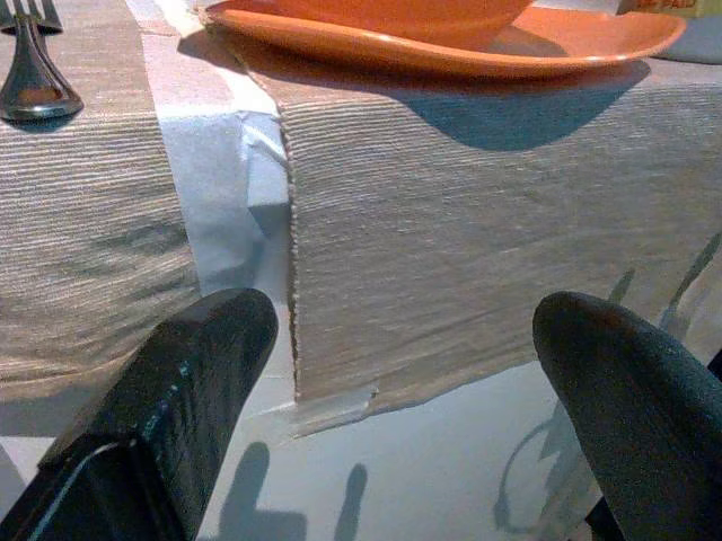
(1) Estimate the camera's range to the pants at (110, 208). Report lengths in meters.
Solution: I don't see the pants anywhere in the frame.
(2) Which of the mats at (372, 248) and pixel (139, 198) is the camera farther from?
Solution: The mats at (372, 248)
